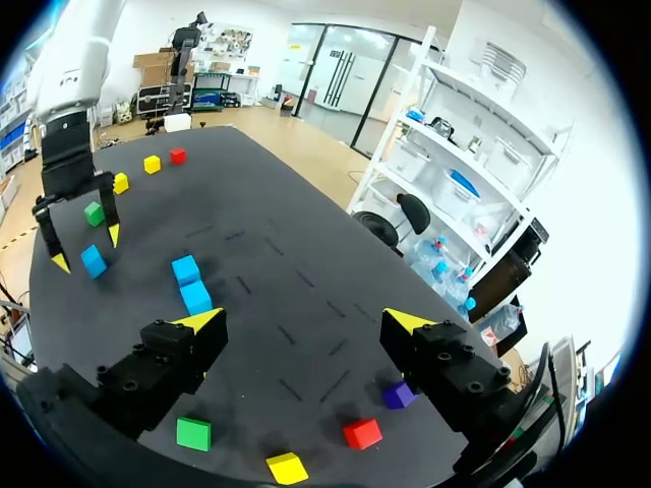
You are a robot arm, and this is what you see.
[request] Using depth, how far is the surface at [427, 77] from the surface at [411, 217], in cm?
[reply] 125 centimeters.
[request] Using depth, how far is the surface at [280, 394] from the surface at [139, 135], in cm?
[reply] 289 centimeters.
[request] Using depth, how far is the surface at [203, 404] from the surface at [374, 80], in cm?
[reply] 360 centimeters.
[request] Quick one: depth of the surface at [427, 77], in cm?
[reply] 120 centimeters.
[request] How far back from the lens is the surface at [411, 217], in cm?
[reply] 113 centimeters.
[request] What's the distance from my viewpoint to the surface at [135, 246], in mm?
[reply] 253 millimeters.
